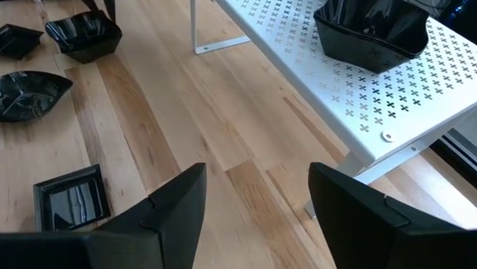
Question: hey, is the square black mini plate near (71, 206) to the right of the gripper right now? Write 1 for yes and 0 for no.
Answer: 0

Question: is the glossy black wavy-edged mini plate near (24, 93) left of the gripper? Write 1 for yes and 0 for no.
Answer: 1

Question: For the glossy black wavy-edged mini plate near (24, 93) to reach the square black mini plate near (71, 206), which vertical direction in the image does it need to move?
Answer: down

Question: Would going 100 mm forward leave the gripper's fingertips short of the glossy black wavy-edged mini plate near (24, 93)? Write 1 for yes and 0 for no.
Answer: 1

